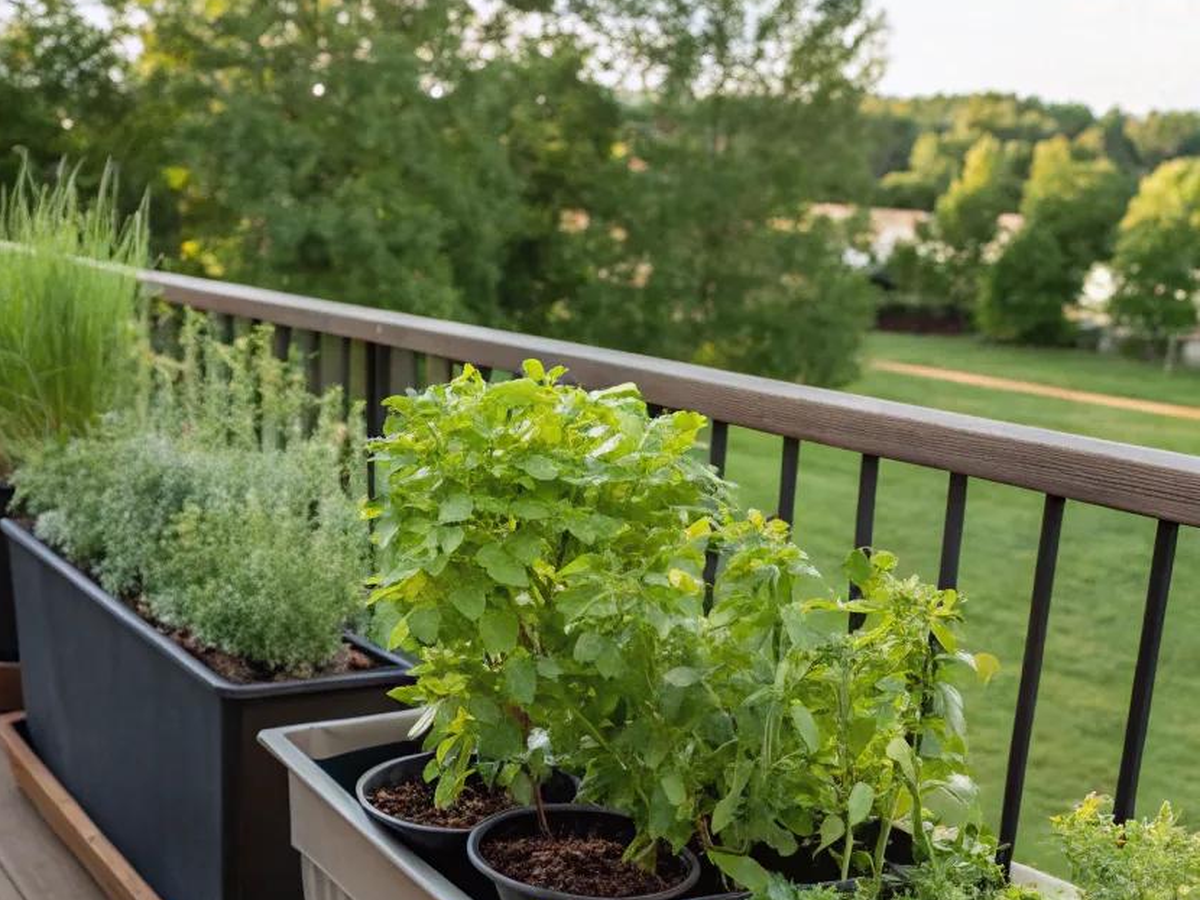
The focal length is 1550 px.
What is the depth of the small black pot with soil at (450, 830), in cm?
182.3
